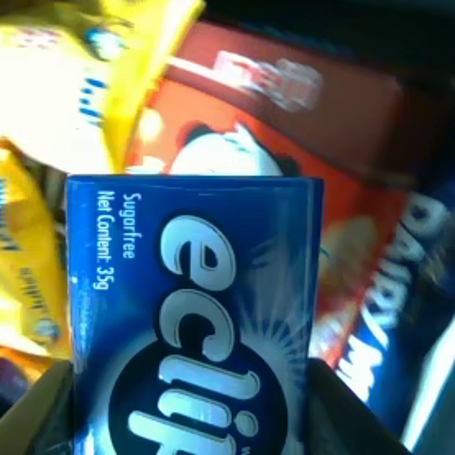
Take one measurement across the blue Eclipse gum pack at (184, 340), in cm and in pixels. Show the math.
Real size ≈ 3.4 cm
Edges: (73, 340), (307, 340)
Size in pixels = 307 − 73 = 234 px
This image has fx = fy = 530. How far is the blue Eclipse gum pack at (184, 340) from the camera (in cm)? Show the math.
Distance = focal length × real size ÷ size in pixels = 530 × 3.4 ÷ 234 = 7.7 cm
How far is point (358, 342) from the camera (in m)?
0.138
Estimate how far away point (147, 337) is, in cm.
7.7
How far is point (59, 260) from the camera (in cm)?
16.3
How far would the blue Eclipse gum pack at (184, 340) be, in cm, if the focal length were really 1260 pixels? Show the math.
Distance = focal length × real size ÷ size in pixels = 1260 × 3.4 ÷ 234 = 18.3 cm
